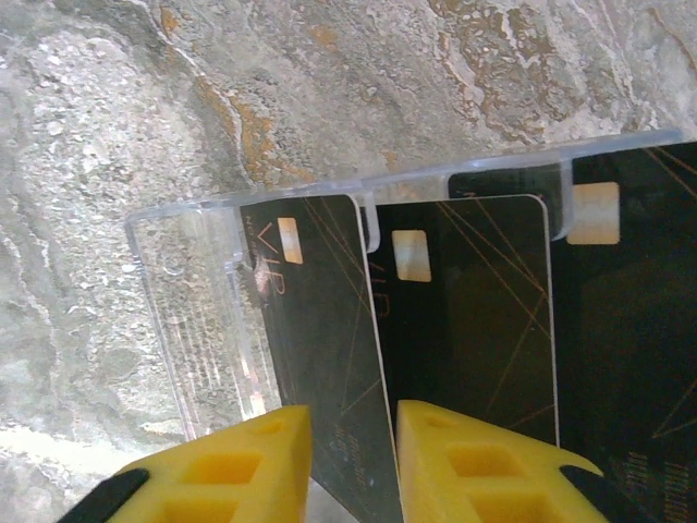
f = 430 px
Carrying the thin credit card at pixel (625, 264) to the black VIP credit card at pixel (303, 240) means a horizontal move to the left in the frame.
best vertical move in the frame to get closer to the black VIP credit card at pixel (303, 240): up
